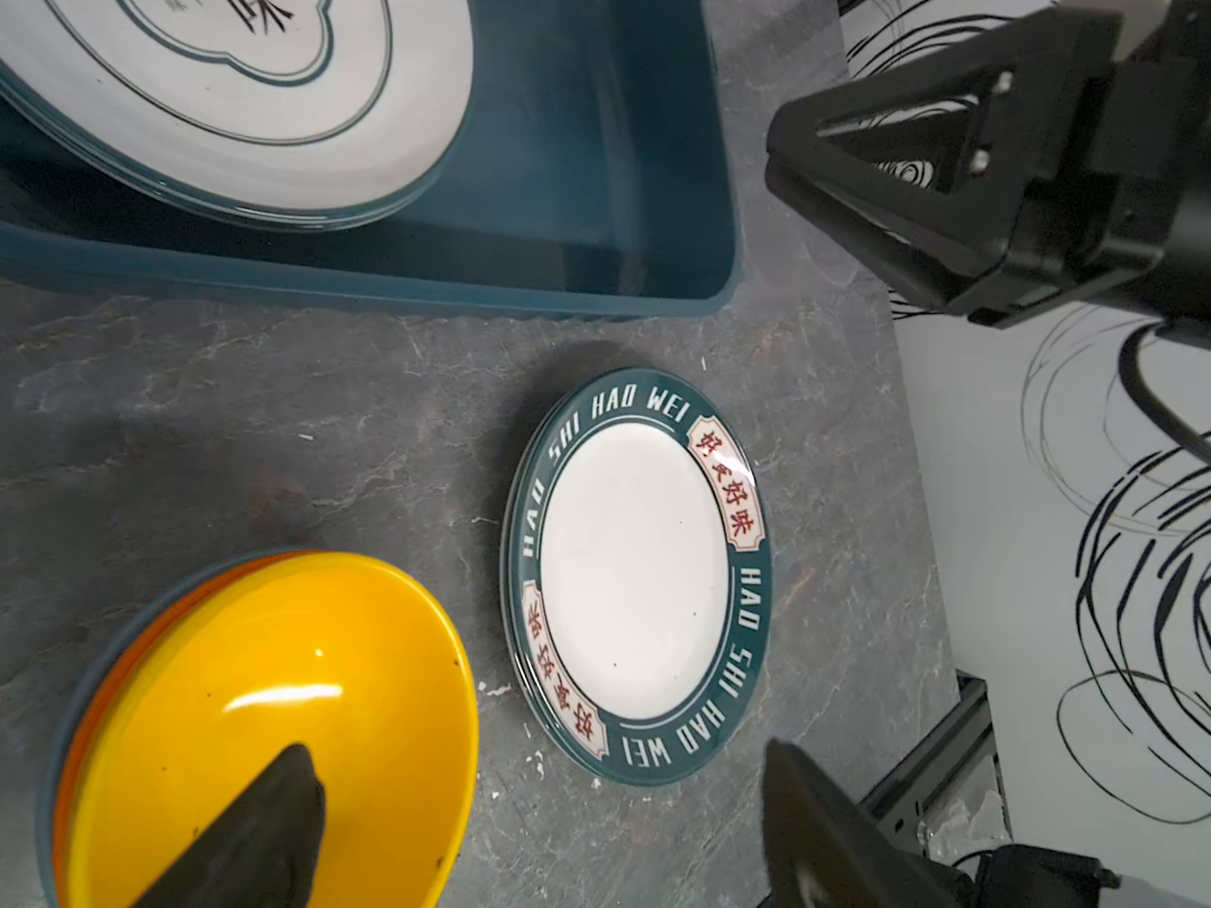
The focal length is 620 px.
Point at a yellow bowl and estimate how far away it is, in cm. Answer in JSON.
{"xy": [320, 655], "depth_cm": 19.8}
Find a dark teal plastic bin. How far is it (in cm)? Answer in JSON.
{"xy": [577, 211], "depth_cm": 36.2}
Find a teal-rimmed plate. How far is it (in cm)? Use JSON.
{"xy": [633, 529], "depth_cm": 34.8}
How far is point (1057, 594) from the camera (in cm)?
59.6
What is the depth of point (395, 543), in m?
0.269
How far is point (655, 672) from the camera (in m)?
0.339
